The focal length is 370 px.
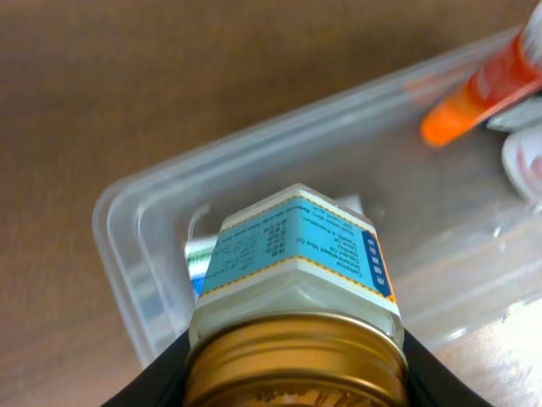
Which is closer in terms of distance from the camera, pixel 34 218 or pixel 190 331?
pixel 190 331

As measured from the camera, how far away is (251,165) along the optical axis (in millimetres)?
282

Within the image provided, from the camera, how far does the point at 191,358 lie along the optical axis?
7.1 centimetres

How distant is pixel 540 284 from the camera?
0.275 m

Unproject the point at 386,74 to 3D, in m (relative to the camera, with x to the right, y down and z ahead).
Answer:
(0.093, -0.103, 0.286)

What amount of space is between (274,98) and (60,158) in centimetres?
16.7

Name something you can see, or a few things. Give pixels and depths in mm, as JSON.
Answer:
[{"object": "slender orange bottle", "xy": [479, 95], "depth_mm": 199}]

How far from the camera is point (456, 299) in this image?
0.275 m

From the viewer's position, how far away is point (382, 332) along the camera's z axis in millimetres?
63

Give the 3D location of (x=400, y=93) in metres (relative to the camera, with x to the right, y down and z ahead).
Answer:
(0.103, -0.088, 0.285)

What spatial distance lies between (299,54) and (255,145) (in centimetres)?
8.0

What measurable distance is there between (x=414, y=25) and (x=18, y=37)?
0.308 metres

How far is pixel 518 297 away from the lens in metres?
0.275

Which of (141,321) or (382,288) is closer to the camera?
(382,288)

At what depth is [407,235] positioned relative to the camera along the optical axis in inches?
10.93

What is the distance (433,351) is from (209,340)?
266mm

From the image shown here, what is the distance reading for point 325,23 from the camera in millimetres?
289
